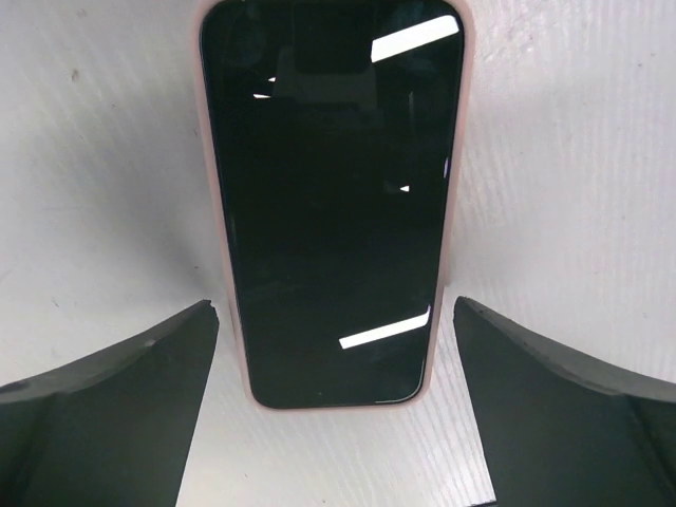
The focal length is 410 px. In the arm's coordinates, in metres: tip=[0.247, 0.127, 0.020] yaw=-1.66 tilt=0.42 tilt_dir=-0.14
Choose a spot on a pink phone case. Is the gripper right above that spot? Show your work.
Pink phone case: pixel (449, 206)
Spot straight below the gripper: (335, 307)
Gap right in the image ≈ 0.037 m
Gap up in the image ≈ 0.038 m
Image right, in the arm's axes = (cos(yaw), sin(yaw)) = (cos(-1.66), sin(-1.66)) = (-0.089, -0.996)
Image up, in the arm's axes = (-sin(yaw), cos(yaw)) = (0.996, -0.089)
Move = gap right * image right + gap up * image up = 0.037 * (-0.089, -0.996) + 0.038 * (0.996, -0.089) = (0.035, -0.040) m
Target = tip + move = (0.247, 0.127) + (0.035, -0.040) = (0.282, 0.087) m
Length of the move = sqrt(0.035^2 + (-0.040)^2) = 0.053 m
Lined up (within 0.02 m)? 0.053 >= 0.02, so no
